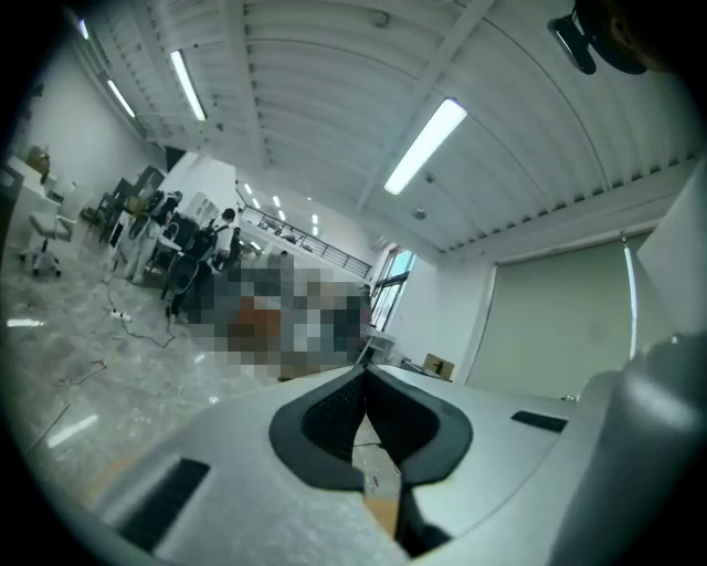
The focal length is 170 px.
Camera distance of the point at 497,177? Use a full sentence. The point at 497,177 has a depth from the camera of 127 cm.
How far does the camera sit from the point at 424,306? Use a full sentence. The camera depth at the point at 424,306 is 311 cm.
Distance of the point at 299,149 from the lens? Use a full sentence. From the lens, the point at 299,149 is about 199 cm away.
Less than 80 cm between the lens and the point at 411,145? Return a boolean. False
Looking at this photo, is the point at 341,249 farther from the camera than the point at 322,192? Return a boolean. True
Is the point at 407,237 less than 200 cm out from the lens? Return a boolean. False
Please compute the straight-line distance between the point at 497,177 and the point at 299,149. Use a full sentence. A string stretched from the point at 497,177 to the point at 299,149 would measure 255 cm.
